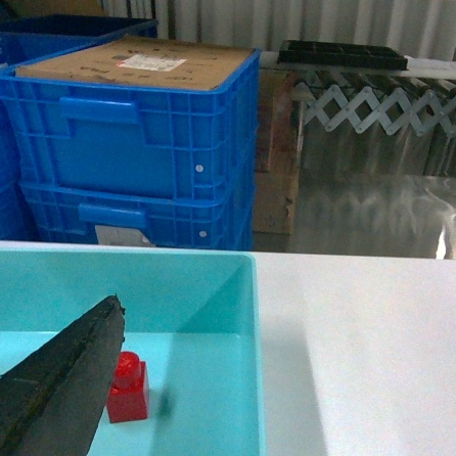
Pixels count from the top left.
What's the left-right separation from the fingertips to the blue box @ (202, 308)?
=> left 2.5 inches
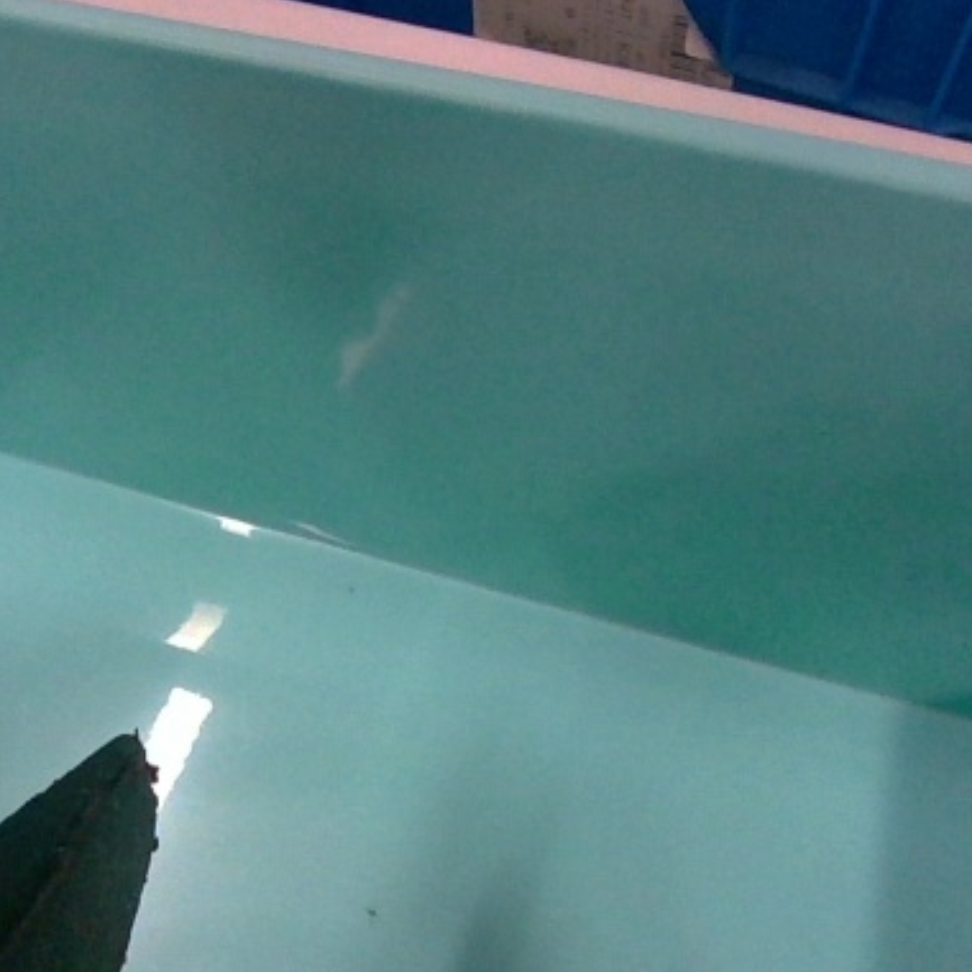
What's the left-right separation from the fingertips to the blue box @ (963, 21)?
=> right 4.9 inches
